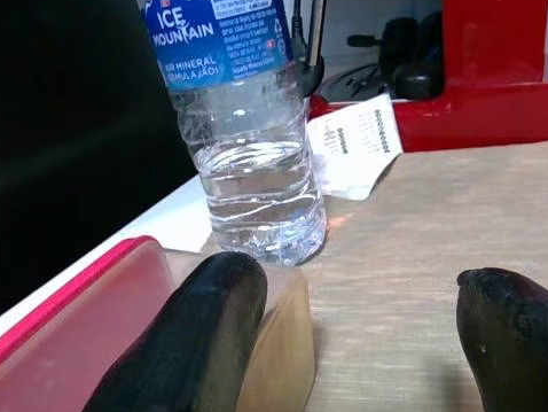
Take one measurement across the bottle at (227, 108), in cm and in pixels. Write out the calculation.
Physical span ~ 5.9 cm
Edges: (179, 123), (298, 88)
Span in the image = sqrt((298 - 179)**2 + (123 - 88)**2) = 124 px
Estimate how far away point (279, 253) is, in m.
0.240
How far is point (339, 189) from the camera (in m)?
0.314
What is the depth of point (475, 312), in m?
0.094
